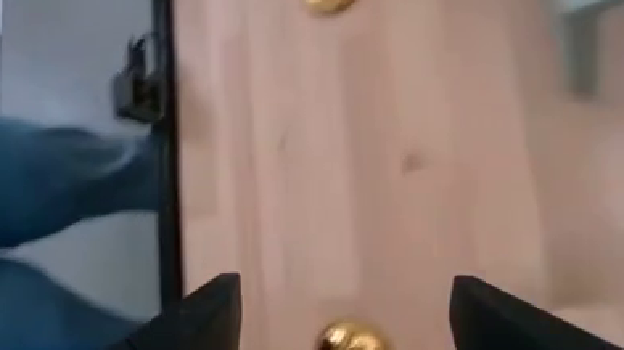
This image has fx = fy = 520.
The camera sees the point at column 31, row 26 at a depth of 211.2 centimetres.
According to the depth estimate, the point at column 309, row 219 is 45.9 centimetres from the camera.
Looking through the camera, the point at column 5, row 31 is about 219.4 centimetres away.
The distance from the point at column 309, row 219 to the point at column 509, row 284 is 17.2 centimetres.
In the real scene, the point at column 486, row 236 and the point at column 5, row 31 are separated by 238.1 centimetres, point to point.
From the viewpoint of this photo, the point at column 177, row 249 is 52.2 centimetres away.
